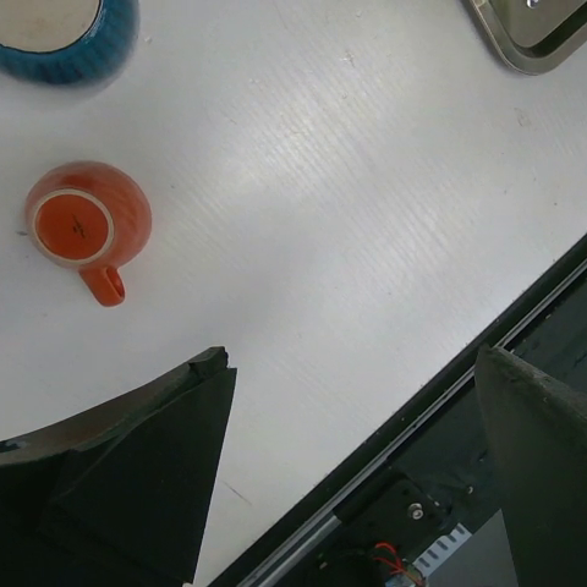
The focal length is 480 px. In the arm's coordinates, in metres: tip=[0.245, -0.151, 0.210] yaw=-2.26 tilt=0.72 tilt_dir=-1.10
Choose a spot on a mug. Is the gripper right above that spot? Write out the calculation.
Mug: at (86, 210)
Where the gripper would land: (266, 262)
Error right in the picture ~ -0.096 m
Error up in the picture ~ 0.039 m
Picture right, in the arm's axes = (cos(yaw), sin(yaw)) = (cos(-2.26), sin(-2.26)) = (-0.636, -0.772)
Picture up, in the arm's axes = (-sin(yaw), cos(yaw)) = (0.772, -0.636)
Move = error right * picture right + error up * picture up = -0.096 * (-0.636, -0.772) + 0.039 * (0.772, -0.636) = (0.091, 0.049) m
Goal = tip + move = (0.245, -0.151) + (0.091, 0.049) = (0.336, -0.102) m
Distance to move = sqrt(0.091**2 + 0.049**2) = 0.103 m
Lined up (within 0.02 m)? 0.103 >= 0.02, so no
